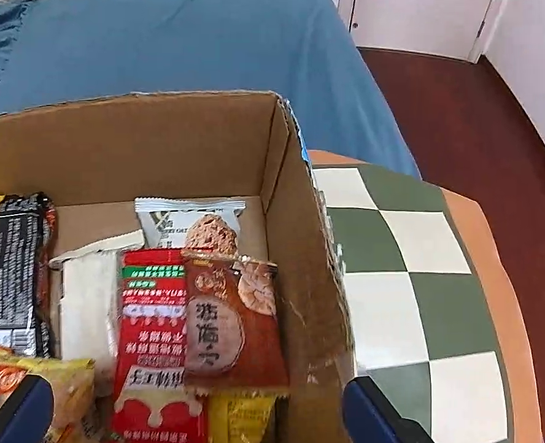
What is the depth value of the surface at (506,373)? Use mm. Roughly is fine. Its depth is about 259 mm.
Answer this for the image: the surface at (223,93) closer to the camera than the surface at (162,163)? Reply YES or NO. YES
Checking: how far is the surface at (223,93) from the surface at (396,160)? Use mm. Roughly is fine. The distance is about 611 mm.
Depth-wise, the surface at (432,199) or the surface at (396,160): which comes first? The surface at (432,199), it seems.
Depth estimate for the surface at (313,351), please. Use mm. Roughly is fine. Its depth is about 188 mm.
